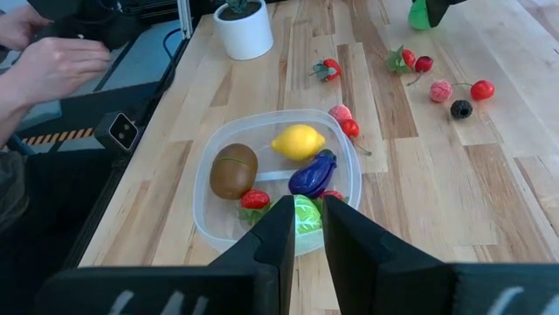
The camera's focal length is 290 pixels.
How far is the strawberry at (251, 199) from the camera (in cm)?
31.1
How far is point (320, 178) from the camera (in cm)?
28.2
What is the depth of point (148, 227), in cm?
34.0
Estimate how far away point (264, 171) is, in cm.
35.7
